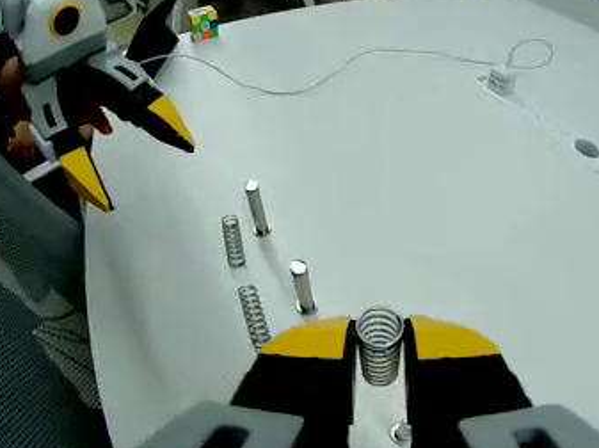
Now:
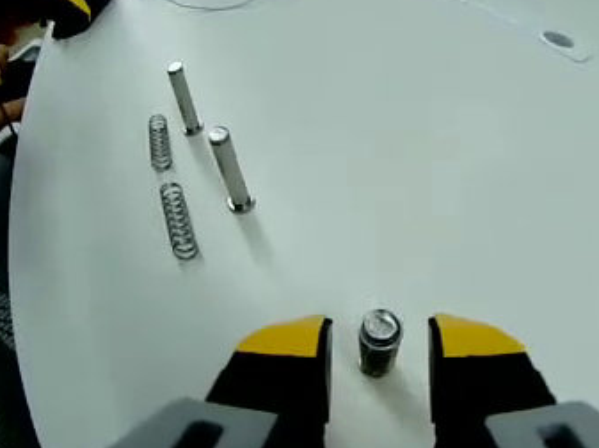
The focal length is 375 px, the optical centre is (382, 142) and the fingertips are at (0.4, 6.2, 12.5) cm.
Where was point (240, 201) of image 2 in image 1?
[307, 306]
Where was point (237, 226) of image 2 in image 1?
[301, 318]
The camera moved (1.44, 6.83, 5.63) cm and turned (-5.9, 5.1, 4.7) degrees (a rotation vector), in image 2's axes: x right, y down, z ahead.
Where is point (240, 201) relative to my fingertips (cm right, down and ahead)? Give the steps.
In image 1: (307, 306)
Lens distortion: too large to triangulate
Depth by eye: about 21.2 cm
Right of the camera: about -8.5 cm
Down from the camera: about 3.6 cm
Offset = (right, down, depth) - fingertips = (-8.5, 3.6, 21.2) - (0.4, 6.2, 12.5) = (-8.9, -2.6, 8.7) cm
Between the fingers? no
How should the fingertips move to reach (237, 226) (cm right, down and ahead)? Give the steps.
In image 1: (301, 318)
Lens distortion: too large to triangulate
Depth by eye: about 20.7 cm
Right of the camera: about -8.6 cm
Down from the camera: about 5.0 cm
Offset = (right, down, depth) - fingertips = (-8.6, 5.0, 20.7) - (0.4, 6.2, 12.5) = (-9.0, -1.2, 8.2) cm
Between the fingers? no
